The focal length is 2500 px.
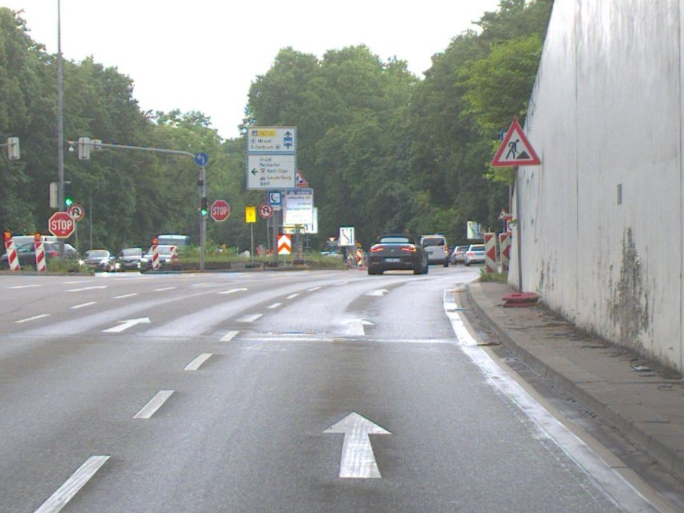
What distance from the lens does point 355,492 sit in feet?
44.3

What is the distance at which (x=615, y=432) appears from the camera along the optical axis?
1767 cm

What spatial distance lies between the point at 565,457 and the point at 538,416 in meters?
3.31

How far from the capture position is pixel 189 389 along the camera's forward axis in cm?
2096

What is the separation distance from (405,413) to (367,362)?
650cm

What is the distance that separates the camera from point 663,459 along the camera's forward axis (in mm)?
15565

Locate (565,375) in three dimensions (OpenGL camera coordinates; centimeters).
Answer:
(209, -111, -2342)

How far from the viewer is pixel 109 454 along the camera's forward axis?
15.3 meters

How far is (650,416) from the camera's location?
57.4 feet

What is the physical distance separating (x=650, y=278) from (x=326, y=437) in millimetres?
9200

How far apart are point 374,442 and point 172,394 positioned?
13.3 ft

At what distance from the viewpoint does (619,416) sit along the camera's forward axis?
18627 millimetres

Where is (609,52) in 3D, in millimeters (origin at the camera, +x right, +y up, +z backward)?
(3233, 2449, -30215)

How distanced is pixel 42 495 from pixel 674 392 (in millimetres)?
7589

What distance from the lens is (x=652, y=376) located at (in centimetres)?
2124

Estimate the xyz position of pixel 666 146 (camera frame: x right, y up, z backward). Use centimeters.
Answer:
(313, 105, -2416)

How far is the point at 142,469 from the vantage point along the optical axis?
1440 cm

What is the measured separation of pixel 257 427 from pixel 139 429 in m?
0.84
